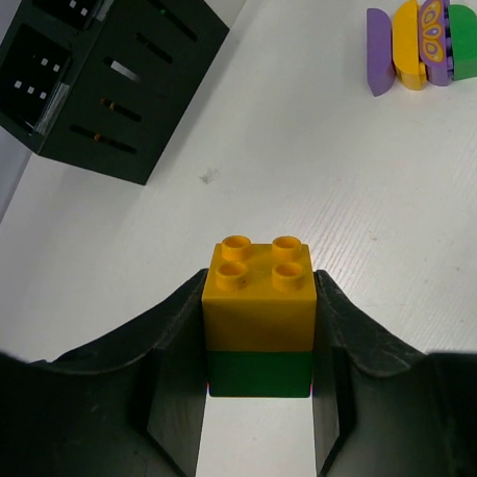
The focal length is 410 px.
### What is the distance between the lime green lego at (468, 34) and the yellow brick at (259, 295), measured point to point, in centimetres? Roughly is fine. Spell it out.
Twenty-nine centimetres.

### Camera-wise, the yellow brick at (259, 295) or the lime green lego at (468, 34), which is closer?
The yellow brick.

### What's the actual width across the yellow brick at (259, 295), in centimetres? Roughly is fine. Spell it out.
Three centimetres.

